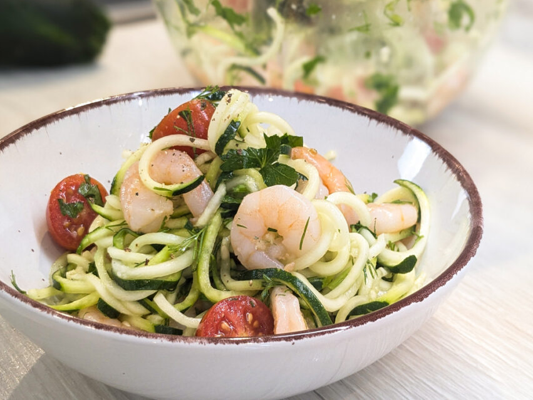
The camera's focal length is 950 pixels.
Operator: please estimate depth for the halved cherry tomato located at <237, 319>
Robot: The halved cherry tomato located at <237, 319> sits about 33.7 centimetres away.
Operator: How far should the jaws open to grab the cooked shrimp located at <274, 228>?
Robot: Just about 3.4 centimetres.
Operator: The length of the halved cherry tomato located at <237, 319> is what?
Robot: I'd put the halved cherry tomato located at <237, 319> at 2.6 centimetres.
